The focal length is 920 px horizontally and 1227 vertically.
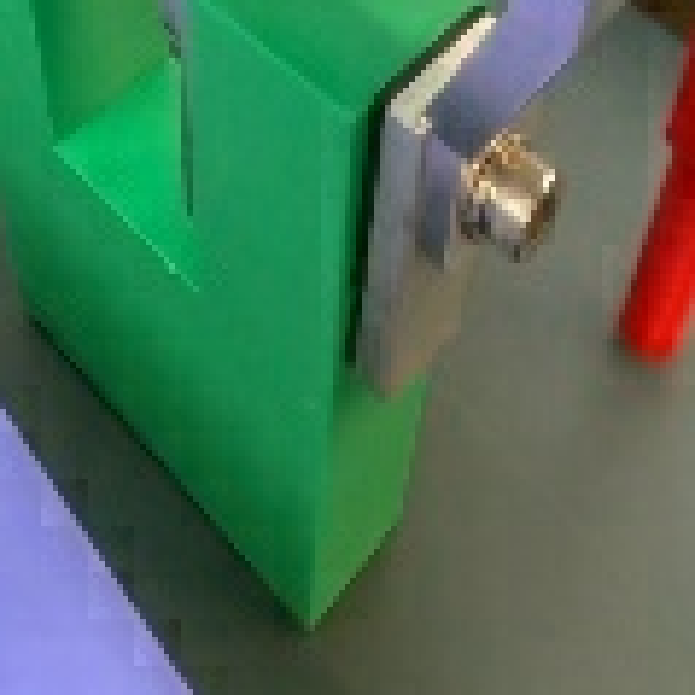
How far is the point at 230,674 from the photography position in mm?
181

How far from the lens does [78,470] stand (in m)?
0.204

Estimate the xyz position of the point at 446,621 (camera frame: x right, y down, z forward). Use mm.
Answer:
(20, 43, 190)

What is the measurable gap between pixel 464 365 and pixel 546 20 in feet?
0.410

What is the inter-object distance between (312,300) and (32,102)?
0.245ft

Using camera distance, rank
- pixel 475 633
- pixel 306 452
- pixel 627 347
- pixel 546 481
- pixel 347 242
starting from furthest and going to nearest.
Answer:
pixel 627 347
pixel 546 481
pixel 475 633
pixel 306 452
pixel 347 242

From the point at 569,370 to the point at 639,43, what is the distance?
0.105 meters

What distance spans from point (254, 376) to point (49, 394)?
7.6cm

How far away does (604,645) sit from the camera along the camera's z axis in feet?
0.621

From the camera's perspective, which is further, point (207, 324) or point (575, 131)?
point (575, 131)

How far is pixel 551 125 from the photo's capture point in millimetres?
271

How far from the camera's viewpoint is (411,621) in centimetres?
19.0

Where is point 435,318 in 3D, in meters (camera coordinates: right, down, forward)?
(0.013, -0.003, 0.142)

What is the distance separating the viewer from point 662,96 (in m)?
0.280

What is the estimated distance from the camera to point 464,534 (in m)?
0.201

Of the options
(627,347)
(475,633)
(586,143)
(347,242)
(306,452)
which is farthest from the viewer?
(586,143)

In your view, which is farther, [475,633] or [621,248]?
[621,248]

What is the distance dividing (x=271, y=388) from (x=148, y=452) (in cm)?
5.9

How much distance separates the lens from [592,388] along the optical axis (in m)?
0.223

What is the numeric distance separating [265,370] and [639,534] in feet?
0.306

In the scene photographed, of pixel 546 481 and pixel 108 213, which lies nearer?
pixel 108 213

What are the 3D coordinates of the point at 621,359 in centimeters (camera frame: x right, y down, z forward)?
(6.6, 0.3, 22.8)

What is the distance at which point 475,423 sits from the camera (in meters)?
0.216
